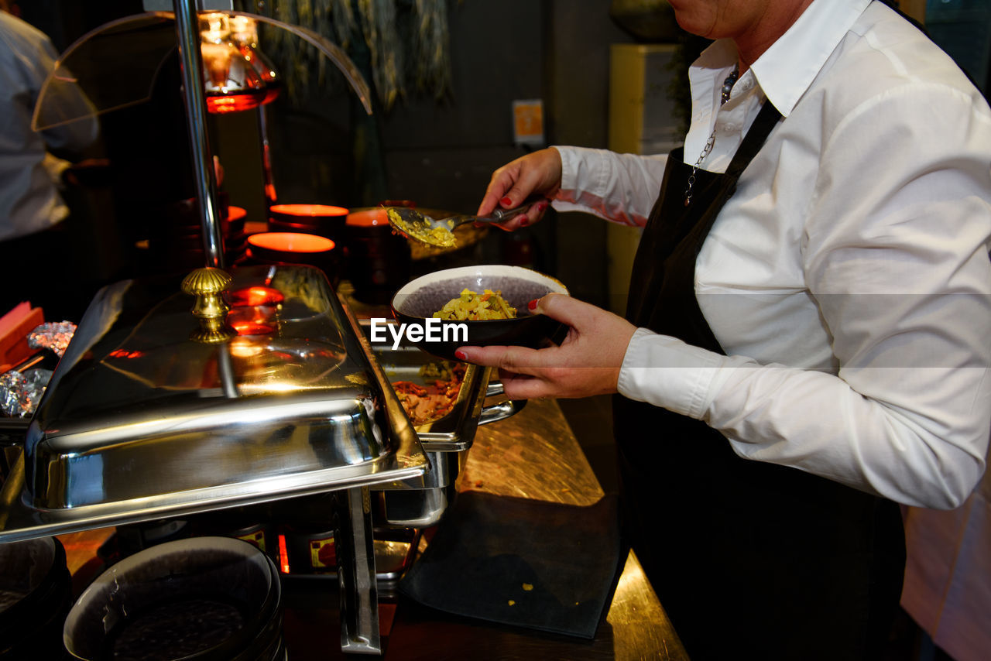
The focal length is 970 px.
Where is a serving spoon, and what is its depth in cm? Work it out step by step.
Pixel: (444, 225)
Endpoints: (392, 227), (541, 197)
Apparent size = √((541 − 392)² + (227 − 197)²) = 152 px
Real size ≈ 17.6 cm
Distance from the camera = focal length × real size / apparent size = 970 × 17.6 / 152 = 112.3 cm
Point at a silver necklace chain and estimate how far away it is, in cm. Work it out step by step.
Pixel: (711, 136)
Endpoints: (685, 205), (737, 64)
Apparent size = √((737 − 685)² + (205 − 64)²) = 150 px
Real size ≈ 16.3 cm
Distance from the camera = focal length × real size / apparent size = 970 × 16.3 / 150 = 105.4 cm
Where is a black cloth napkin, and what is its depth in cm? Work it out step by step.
Pixel: (521, 563)
Endpoints: (414, 563), (620, 561)
Apparent size = √((620 − 414)² + (563 − 561)²) = 206 px
Real size ≈ 19.8 cm
Distance from the camera = focal length × real size / apparent size = 970 × 19.8 / 206 = 93.2 cm
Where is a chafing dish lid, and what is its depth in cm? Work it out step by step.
Pixel: (215, 402)
Endpoints: (34, 420), (390, 391)
Apparent size = √((390 − 34)² + (420 − 391)²) = 357 px
Real size ≈ 26.4 cm
Distance from the camera = focal length × real size / apparent size = 970 × 26.4 / 357 = 71.7 cm
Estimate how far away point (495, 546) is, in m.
0.962
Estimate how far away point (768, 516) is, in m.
0.954
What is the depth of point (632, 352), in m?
0.881
